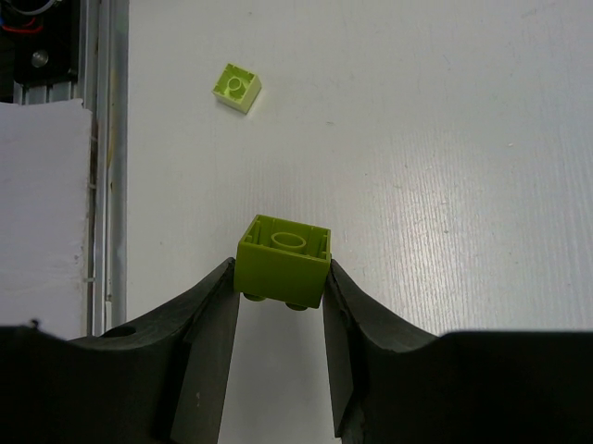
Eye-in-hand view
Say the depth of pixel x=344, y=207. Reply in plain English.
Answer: The camera's distance to pixel x=344, y=207 comes out to 31.7 centimetres.
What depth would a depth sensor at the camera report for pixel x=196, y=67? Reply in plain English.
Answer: The depth of pixel x=196, y=67 is 36.0 centimetres.
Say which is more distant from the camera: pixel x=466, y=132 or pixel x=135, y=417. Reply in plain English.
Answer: Between pixel x=466, y=132 and pixel x=135, y=417, the one lying at greater depth is pixel x=466, y=132.
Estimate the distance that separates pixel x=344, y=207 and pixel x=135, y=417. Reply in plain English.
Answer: Straight-line distance, pixel x=344, y=207 to pixel x=135, y=417: 27.2 centimetres.
